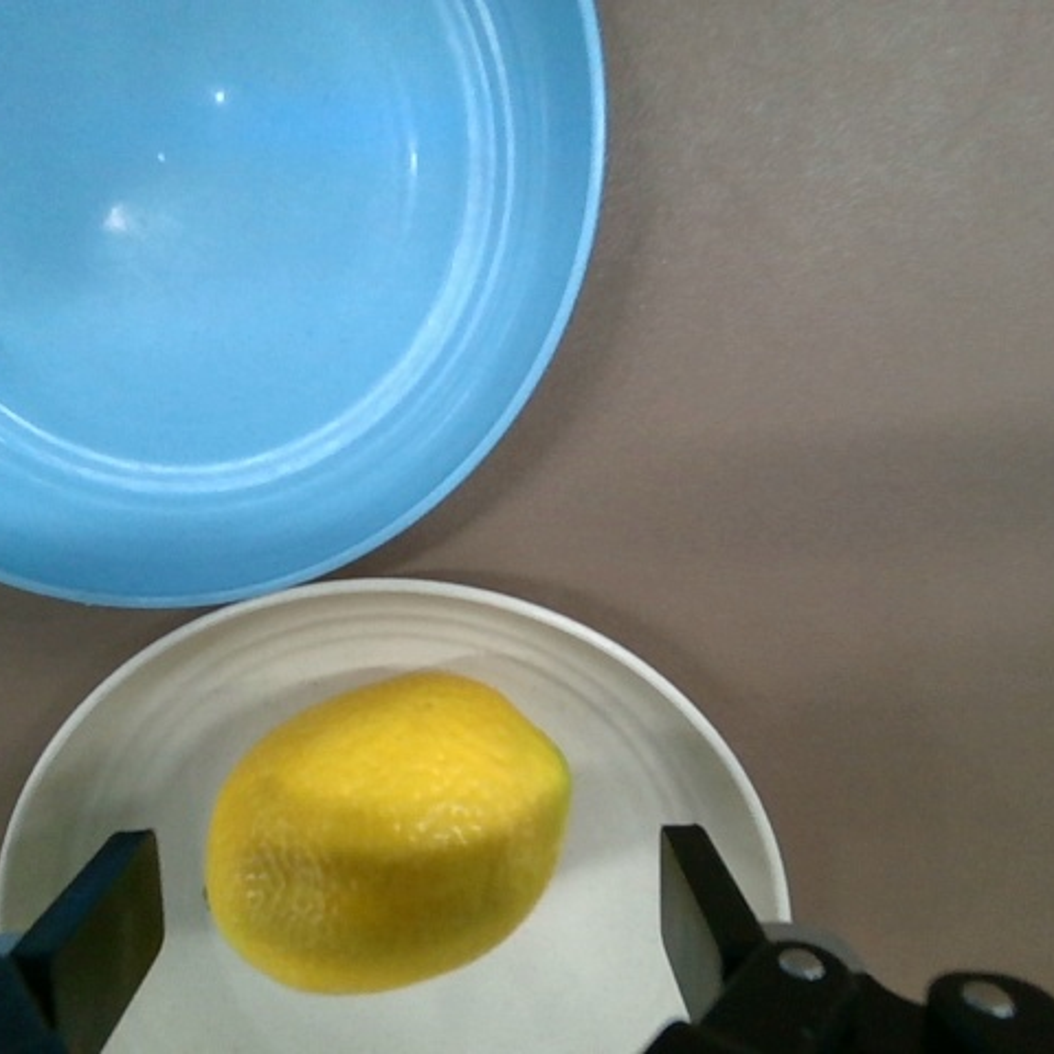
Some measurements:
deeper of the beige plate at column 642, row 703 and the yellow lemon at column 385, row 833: The beige plate.
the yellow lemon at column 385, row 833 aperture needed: 8.1 cm.
